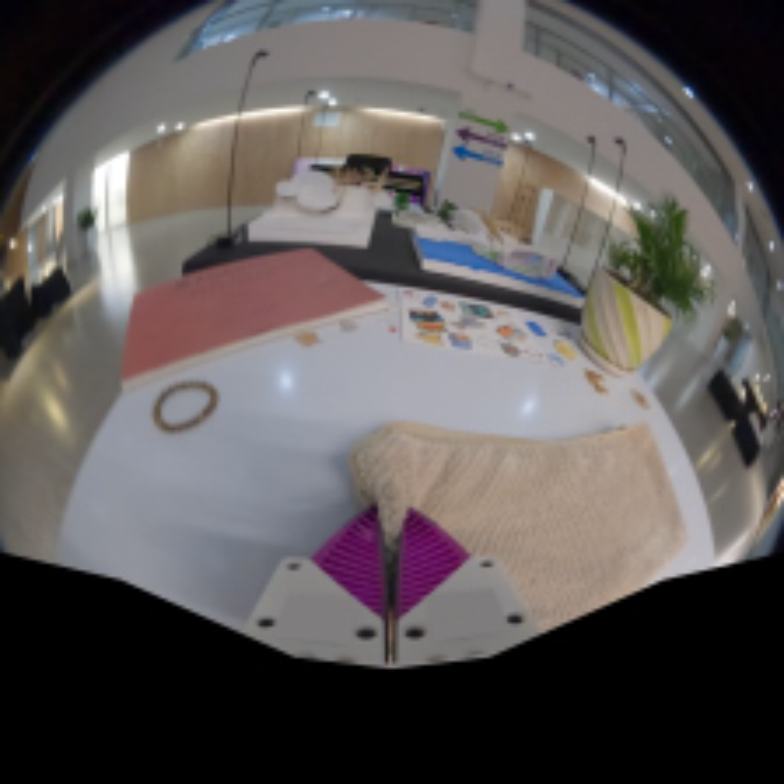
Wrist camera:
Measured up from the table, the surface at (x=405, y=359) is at 0.0cm.
